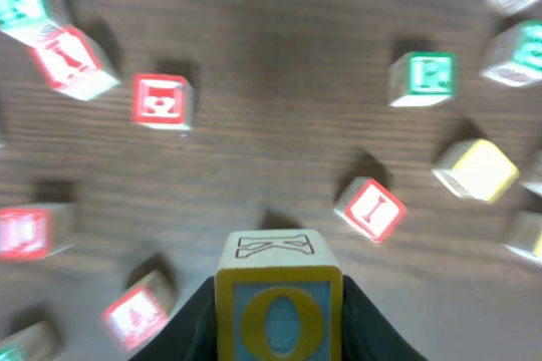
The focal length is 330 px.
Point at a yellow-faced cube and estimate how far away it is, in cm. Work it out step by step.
Pixel: (277, 282)
Opposite edges: (216, 295), (341, 295)
Apparent size = 341 - 216 = 125 px
Real size ~ 2.8 cm
Distance = focal length * real size / apparent size = 330 * 2.8 / 125 = 7.4 cm
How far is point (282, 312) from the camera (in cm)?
7.3
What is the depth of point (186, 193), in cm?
23.3
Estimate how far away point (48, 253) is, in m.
0.20
